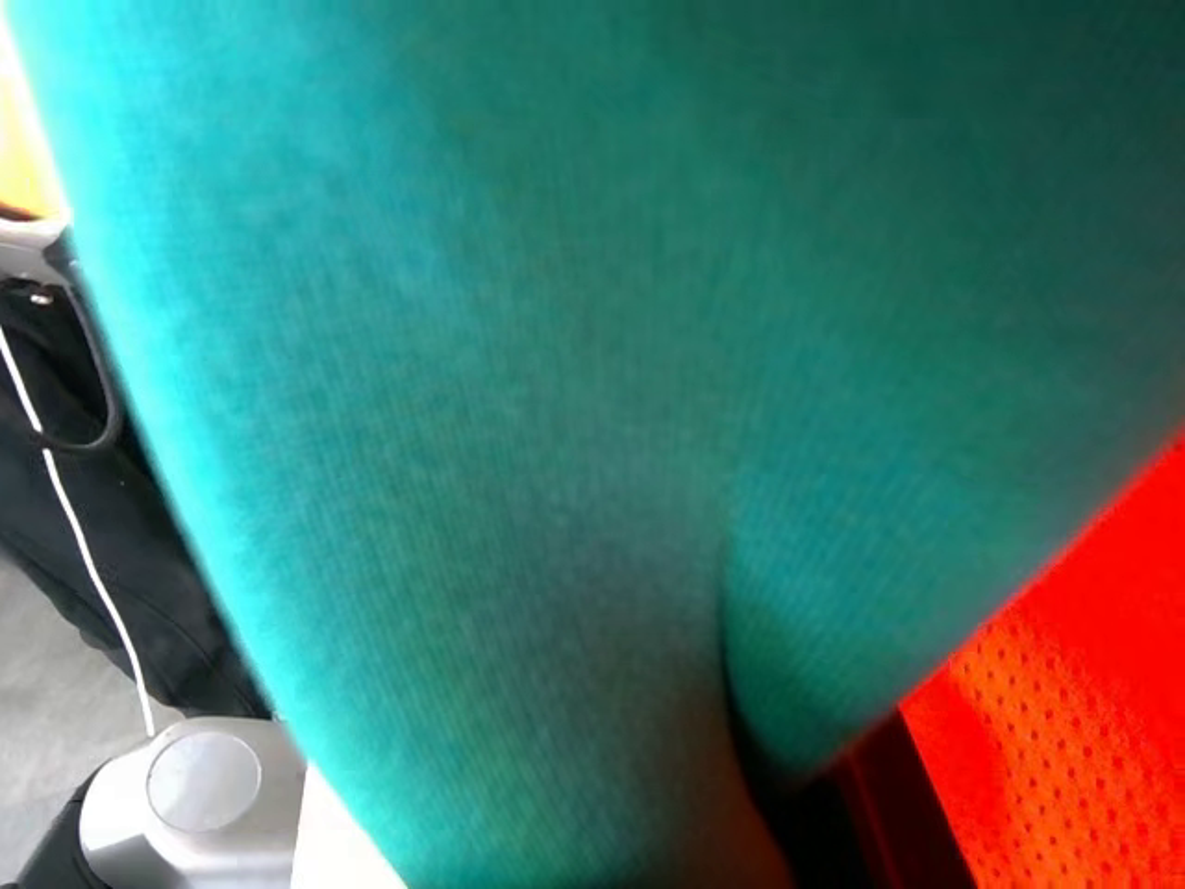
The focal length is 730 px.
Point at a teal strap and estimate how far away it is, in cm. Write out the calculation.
Position in the image: (556, 369)
Opposite edges: (145, 444), (1161, 444)
Size in pixels = 1161 - 145 = 1016 px
Actual size ≈ 7.8 cm
Distance from the camera = focal length · actual size / size in pixels = 730 · 7.8 / 1016 = 5.6 cm
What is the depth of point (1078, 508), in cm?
5.8
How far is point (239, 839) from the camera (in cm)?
29.7
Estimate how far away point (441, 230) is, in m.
0.048
